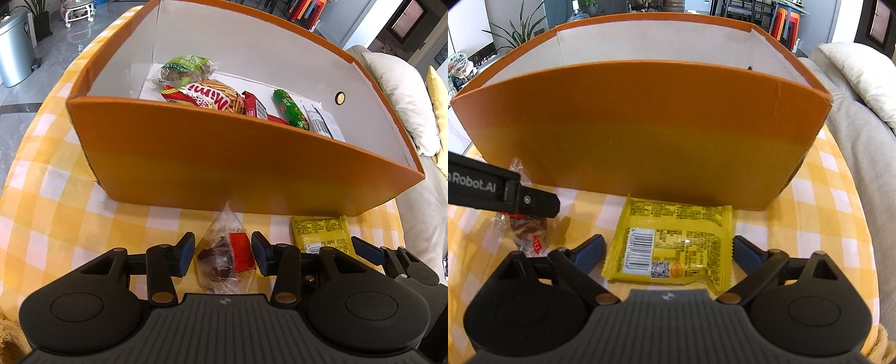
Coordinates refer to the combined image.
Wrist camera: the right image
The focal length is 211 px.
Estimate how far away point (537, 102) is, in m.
0.102
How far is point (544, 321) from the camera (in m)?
0.041
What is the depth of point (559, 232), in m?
0.155
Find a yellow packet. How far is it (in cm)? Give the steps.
Pixel: (672, 246)
Endpoints: (614, 236), (732, 252)
Size in the image = √((732 - 614)² + (252 - 236)²) = 119 px
Actual size ≈ 8.1 cm
Depth = focal length × actual size / size in the image = 211 × 8.1 / 119 = 14.4 cm
